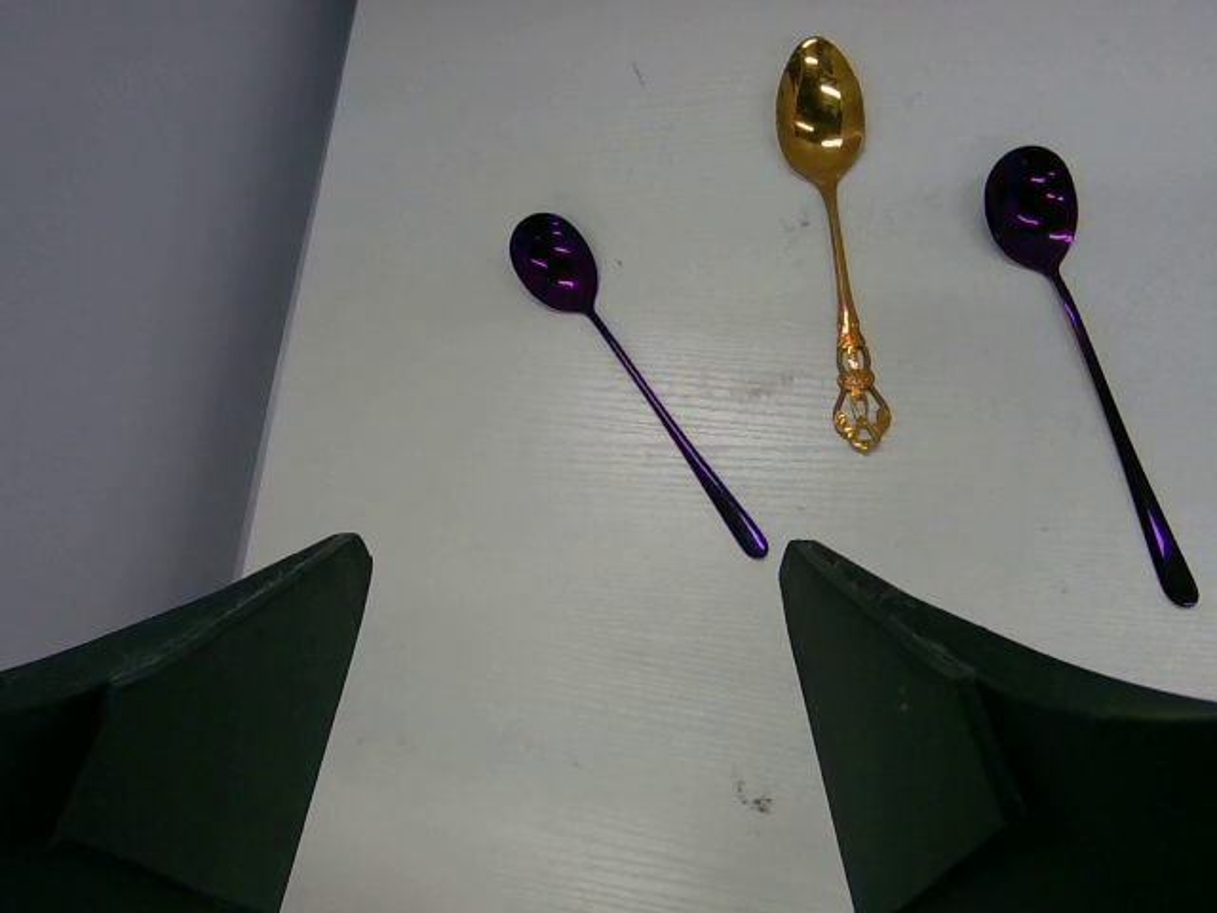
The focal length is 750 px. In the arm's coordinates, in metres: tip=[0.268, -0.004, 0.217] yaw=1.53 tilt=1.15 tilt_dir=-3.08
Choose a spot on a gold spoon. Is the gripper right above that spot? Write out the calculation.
Gold spoon: pixel (831, 212)
Where the gripper would land: (686, 616)
Offset right in the picture: about 0.077 m
Offset up in the picture: about 0.195 m
Picture right, in the arm's axes = (cos(yaw), sin(yaw)) = (cos(1.53), sin(1.53)) = (0.041, 0.999)
Picture up, in the arm's axes = (-sin(yaw), cos(yaw)) = (-0.999, 0.041)
Move = offset right * picture right + offset up * picture up = 0.077 * (0.041, 0.999) + 0.195 * (-0.999, 0.041) = (-0.192, 0.085) m
Target = tip + move = (0.268, -0.004) + (-0.192, 0.085) = (0.076, 0.081) m
Distance to move = sqrt((-0.192)^2 + 0.085^2) = 0.210 m
Lined up (within 0.02 m)? 0.210 >= 0.02, so no
